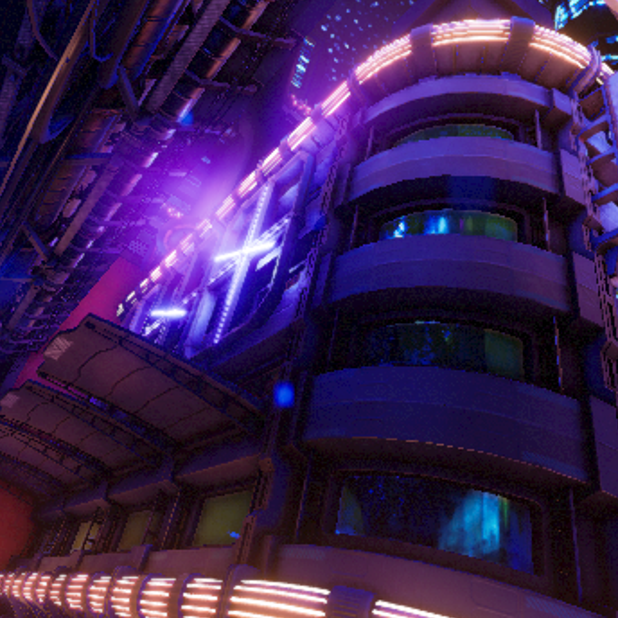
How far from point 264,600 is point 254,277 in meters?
9.75

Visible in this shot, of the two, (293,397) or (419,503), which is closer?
(419,503)

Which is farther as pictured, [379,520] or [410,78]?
[410,78]

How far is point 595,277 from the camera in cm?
1169

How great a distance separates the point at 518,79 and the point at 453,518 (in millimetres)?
10694

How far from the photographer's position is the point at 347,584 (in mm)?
8733

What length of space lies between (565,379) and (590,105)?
8.73 m

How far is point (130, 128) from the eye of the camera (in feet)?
25.1

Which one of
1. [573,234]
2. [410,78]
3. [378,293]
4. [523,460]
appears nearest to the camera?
[523,460]

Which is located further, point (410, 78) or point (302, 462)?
point (410, 78)

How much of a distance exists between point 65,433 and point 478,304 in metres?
12.5

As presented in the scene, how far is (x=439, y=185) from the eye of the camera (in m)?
12.9

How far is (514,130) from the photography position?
47.9 feet

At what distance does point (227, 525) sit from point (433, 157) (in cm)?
928

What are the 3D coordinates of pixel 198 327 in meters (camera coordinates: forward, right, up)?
(18.02, -3.54, -0.53)

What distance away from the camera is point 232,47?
35.5 ft

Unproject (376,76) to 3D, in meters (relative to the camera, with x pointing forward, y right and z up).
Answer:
(15.94, 1.86, 6.61)

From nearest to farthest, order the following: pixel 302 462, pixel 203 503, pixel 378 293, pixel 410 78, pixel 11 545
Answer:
pixel 302 462
pixel 378 293
pixel 203 503
pixel 410 78
pixel 11 545

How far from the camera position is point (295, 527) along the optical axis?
10394 mm

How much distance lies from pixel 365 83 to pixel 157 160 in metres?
6.42

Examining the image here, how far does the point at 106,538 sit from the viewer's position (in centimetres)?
1759

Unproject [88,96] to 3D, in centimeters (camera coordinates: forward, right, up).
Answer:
(668, -278, 269)

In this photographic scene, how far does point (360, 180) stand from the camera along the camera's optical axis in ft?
46.2
